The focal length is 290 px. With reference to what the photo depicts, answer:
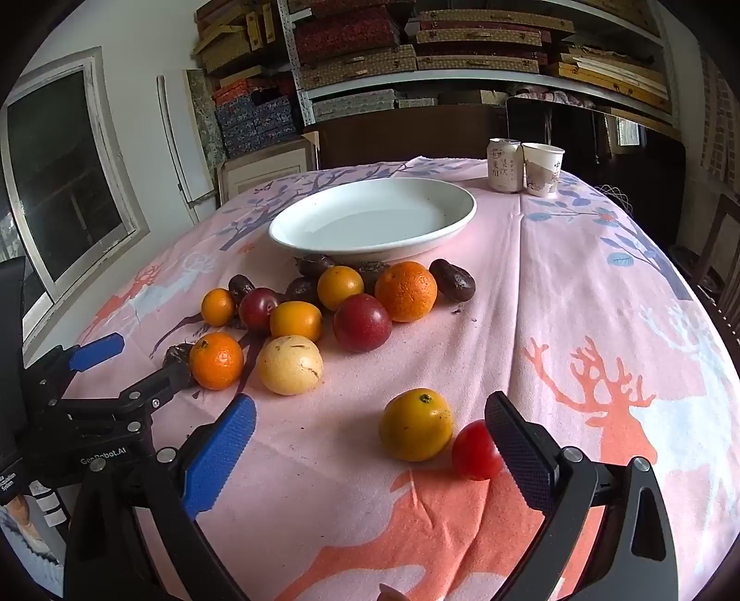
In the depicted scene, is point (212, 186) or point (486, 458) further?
point (212, 186)

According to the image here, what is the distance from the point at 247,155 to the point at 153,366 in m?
1.441

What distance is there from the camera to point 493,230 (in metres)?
0.307

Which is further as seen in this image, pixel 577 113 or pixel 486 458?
pixel 577 113

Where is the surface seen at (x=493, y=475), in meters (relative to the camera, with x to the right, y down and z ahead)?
(0.057, 0.076, 0.111)

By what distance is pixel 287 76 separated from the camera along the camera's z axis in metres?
1.133

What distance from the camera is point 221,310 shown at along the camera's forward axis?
24.2 centimetres

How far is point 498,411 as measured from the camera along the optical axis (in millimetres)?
96

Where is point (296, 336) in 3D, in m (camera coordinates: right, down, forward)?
(-0.050, 0.015, 0.184)

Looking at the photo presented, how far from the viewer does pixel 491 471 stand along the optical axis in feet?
0.357

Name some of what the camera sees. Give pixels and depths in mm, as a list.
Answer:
- dark fruit [177,354]: 192 mm

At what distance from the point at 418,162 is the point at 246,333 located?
1.833 feet

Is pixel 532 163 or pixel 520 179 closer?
pixel 532 163

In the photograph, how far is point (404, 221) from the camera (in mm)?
345

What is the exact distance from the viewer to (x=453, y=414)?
152 mm

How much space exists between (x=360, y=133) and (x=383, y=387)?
1.274 metres

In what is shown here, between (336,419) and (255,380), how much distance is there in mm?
75

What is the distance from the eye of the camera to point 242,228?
46.5 centimetres
